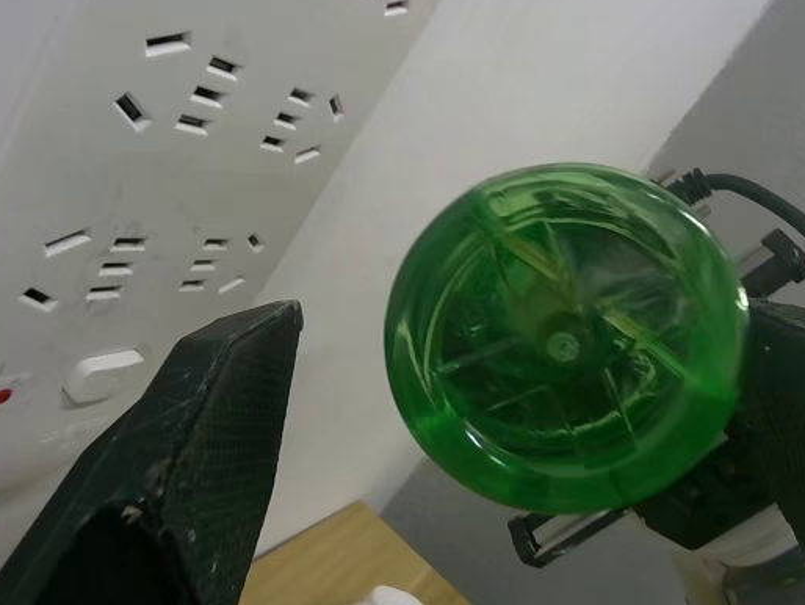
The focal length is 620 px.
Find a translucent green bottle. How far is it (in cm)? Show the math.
Location: (569, 312)
Edges: (386, 337), (743, 337)
Size in the image = 743 − 386 = 357 px
Actual size ≈ 5.4 cm
Distance from the camera = focal length × actual size / size in the image = 620 × 5.4 / 357 = 9.4 cm
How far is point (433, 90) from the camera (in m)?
0.233
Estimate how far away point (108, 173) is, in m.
0.113
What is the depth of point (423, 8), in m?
0.166
